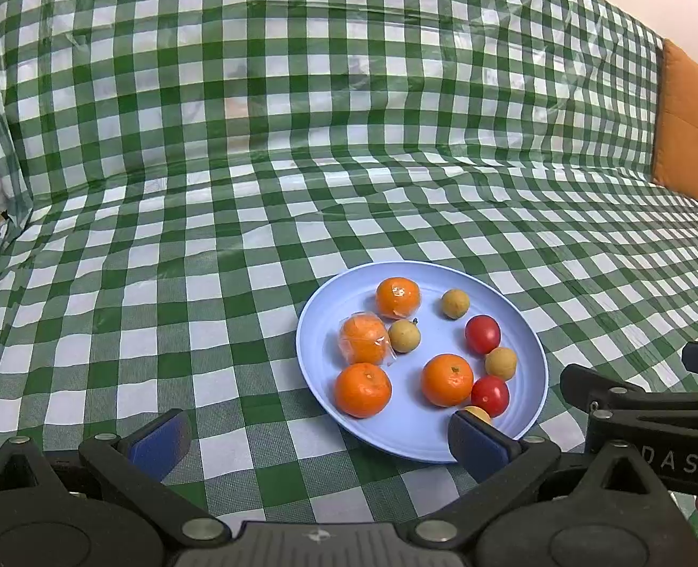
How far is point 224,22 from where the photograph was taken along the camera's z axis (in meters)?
0.430

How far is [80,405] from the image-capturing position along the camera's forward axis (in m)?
0.232

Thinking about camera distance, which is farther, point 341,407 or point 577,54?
point 577,54

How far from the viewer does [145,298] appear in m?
0.326

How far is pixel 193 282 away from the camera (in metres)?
0.353

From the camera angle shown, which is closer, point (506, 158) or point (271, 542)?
point (271, 542)

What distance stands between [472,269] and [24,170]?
60.7 cm

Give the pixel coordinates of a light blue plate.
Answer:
[440, 441]

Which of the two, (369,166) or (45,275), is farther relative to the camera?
(369,166)

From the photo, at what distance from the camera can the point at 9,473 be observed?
2.25 inches

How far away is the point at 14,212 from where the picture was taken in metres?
0.382

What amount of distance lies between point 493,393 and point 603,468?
0.197 metres

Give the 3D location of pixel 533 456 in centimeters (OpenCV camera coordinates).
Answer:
(4.4, 3.9, 7.9)

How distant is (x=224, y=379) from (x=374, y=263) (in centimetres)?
16.5

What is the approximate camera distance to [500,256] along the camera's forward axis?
434 millimetres

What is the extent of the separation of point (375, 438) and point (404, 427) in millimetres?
24

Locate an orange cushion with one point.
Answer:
[696,127]

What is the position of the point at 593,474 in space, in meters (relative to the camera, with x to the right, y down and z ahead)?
(0.054, 0.040, 0.066)

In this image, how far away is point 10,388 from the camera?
224mm
